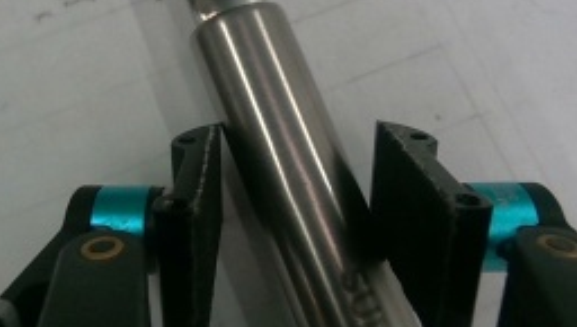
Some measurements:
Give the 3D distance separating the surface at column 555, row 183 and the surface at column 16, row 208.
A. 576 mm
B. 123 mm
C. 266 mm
B. 123 mm
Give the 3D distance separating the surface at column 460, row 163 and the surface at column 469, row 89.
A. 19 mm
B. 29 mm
A. 19 mm
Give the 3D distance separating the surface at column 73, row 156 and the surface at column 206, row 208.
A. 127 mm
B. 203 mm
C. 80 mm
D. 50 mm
D. 50 mm
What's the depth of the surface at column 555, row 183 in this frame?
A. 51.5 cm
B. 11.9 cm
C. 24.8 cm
B. 11.9 cm
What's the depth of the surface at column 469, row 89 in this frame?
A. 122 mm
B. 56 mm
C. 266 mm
A. 122 mm
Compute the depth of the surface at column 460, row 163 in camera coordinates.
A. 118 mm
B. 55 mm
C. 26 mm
A. 118 mm
